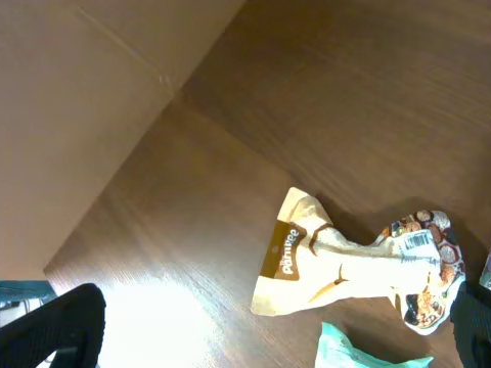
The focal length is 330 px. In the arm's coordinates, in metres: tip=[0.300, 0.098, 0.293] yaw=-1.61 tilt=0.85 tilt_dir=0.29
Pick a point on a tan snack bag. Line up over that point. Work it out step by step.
Tan snack bag: at (321, 270)
Going straight down, the gripper lands at: (383, 300)
Gap right in the picture ≈ -0.059 m
Gap up in the picture ≈ 0.031 m
Picture right, in the arm's axes = (cos(yaw), sin(yaw)) = (cos(-1.61), sin(-1.61)) = (-0.039, -0.999)
Picture up, in the arm's axes = (-sin(yaw), cos(yaw)) = (0.999, -0.039)
Move = gap right * picture right + gap up * picture up = -0.059 * (-0.039, -0.999) + 0.031 * (0.999, -0.039) = (0.033, 0.058) m
Target = tip + move = (0.300, 0.098) + (0.033, 0.058) = (0.333, 0.156) m
Length of the move = sqrt(0.033^2 + 0.058^2) = 0.067 m
Lined up before the move (within 0.02 m)? 0.067 >= 0.02, so no
